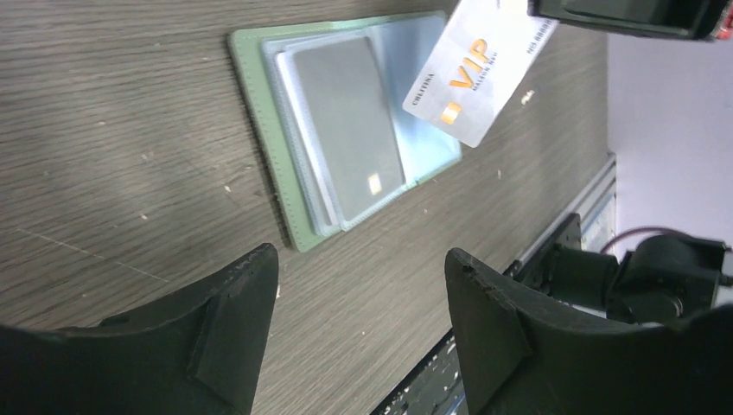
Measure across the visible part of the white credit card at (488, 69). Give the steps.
Real size ≈ 5.0 cm
Edge pixels: (439, 38), (516, 87)
Apparent size = √((516 − 439)² + (87 − 38)²) = 91 px
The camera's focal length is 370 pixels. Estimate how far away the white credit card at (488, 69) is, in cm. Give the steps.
Depth = focal length × real size / apparent size = 370 × 5.0 / 91 = 20.3 cm
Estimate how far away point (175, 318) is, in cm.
7.5
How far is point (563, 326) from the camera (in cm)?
6.7
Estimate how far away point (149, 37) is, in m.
0.136
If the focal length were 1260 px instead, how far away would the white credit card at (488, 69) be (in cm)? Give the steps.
Depth = focal length × real size / apparent size = 1260 × 5.0 / 91 = 69.2 cm
